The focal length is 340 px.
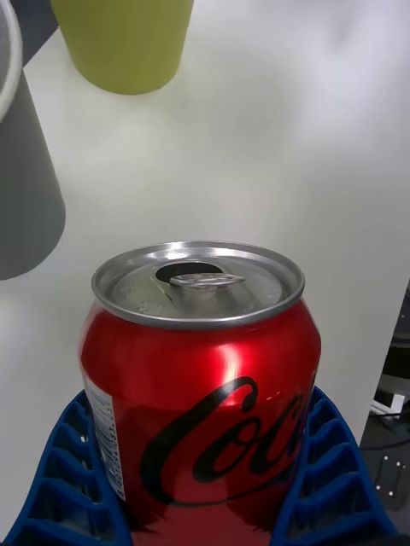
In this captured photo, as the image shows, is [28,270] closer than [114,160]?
Yes

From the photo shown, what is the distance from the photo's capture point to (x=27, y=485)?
1.094ft

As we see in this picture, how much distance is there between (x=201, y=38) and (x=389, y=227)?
405mm

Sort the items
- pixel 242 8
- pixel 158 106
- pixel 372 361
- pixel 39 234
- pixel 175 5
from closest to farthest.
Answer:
pixel 39 234 < pixel 175 5 < pixel 372 361 < pixel 158 106 < pixel 242 8

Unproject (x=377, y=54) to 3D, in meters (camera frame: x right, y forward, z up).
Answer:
(0.299, 0.570, 0.379)

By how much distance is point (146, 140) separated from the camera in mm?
454

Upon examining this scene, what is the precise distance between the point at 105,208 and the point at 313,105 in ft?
1.180

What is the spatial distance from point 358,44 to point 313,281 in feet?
1.434

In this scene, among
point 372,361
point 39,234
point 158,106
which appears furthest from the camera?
point 158,106

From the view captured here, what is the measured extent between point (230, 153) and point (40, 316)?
1.063ft

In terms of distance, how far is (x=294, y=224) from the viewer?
461 mm

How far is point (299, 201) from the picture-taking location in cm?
47.1

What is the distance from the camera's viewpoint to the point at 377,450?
97.0 centimetres

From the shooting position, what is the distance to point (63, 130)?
43.7 centimetres

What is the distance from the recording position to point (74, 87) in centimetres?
45.6

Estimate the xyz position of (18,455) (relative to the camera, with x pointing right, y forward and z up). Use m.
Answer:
(-0.188, 0.337, -0.184)

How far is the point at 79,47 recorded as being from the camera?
401mm

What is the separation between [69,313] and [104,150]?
217 mm

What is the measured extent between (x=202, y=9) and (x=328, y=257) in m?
0.441

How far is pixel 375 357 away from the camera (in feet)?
1.415

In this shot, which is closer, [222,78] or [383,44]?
[222,78]

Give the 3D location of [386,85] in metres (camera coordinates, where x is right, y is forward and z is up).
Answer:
(0.305, 0.555, 0.316)

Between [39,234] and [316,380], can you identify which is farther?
[316,380]
